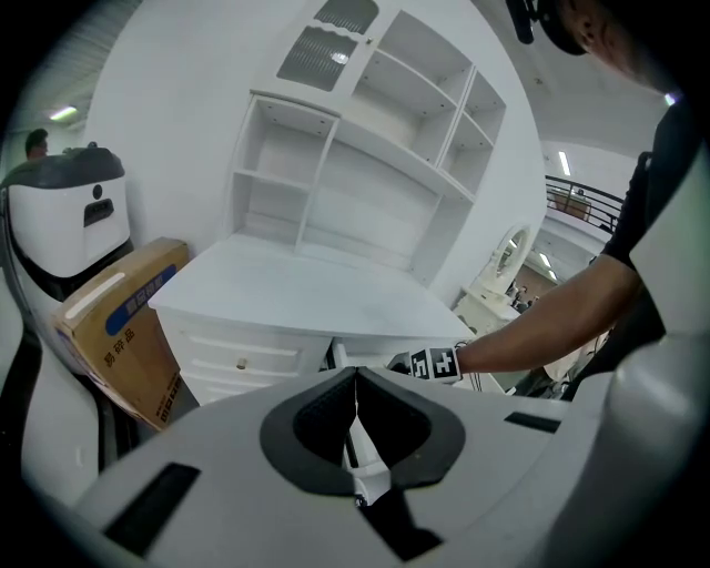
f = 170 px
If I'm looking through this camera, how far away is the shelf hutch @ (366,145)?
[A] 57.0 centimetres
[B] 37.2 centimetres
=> [A]
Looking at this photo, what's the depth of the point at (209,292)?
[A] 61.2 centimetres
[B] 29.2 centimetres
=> [B]
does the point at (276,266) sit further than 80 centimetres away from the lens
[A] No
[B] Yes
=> [A]
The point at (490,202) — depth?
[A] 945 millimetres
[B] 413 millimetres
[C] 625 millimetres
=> [A]
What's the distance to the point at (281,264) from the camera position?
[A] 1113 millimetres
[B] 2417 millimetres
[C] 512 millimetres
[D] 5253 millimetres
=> [C]
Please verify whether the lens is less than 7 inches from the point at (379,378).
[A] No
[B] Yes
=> [B]
